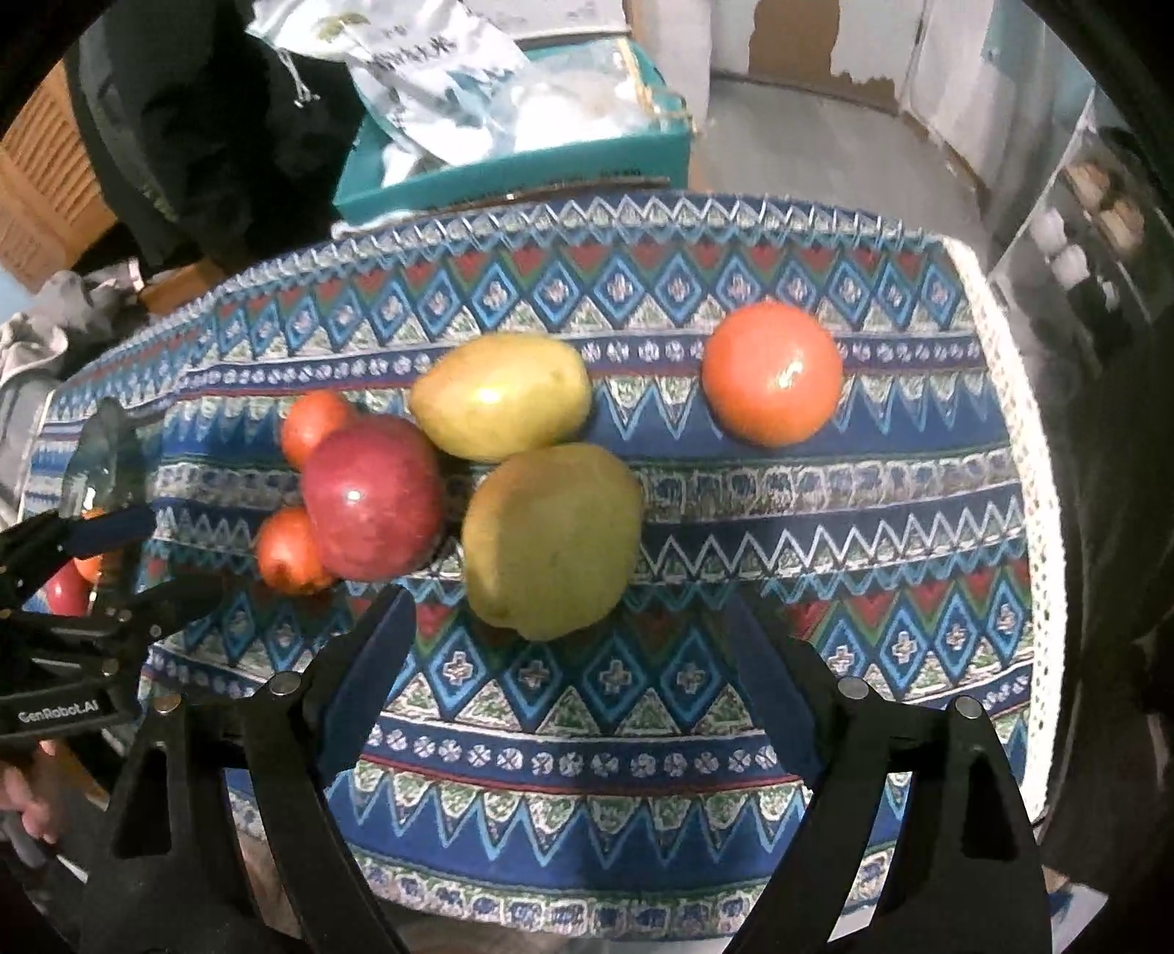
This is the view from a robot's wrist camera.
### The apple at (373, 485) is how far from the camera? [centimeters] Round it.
16

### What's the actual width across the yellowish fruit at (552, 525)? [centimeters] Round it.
6

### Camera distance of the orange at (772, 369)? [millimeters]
170

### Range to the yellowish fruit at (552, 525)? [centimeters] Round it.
16

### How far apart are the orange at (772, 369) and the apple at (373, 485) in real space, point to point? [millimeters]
167

